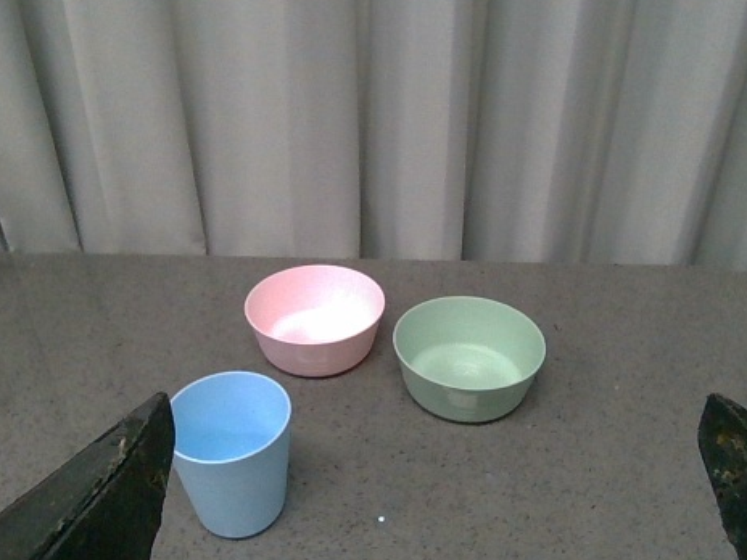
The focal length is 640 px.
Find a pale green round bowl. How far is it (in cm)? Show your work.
Pixel: (472, 351)
Edges: (400, 359), (543, 359)
Size in the image = 543 - 400 = 143 px
Real size ≈ 11.3 cm
Depth = focal length · real size / size in the image = 640 · 11.3 / 143 = 50.6 cm
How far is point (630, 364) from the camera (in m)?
0.551
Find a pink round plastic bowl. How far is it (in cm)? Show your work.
Pixel: (314, 314)
Edges: (248, 321), (379, 321)
Size in the image = 379 - 248 = 131 px
Real size ≈ 11.3 cm
Depth = focal length · real size / size in the image = 640 · 11.3 / 131 = 55.2 cm
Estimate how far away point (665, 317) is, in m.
0.613
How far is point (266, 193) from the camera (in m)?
0.674
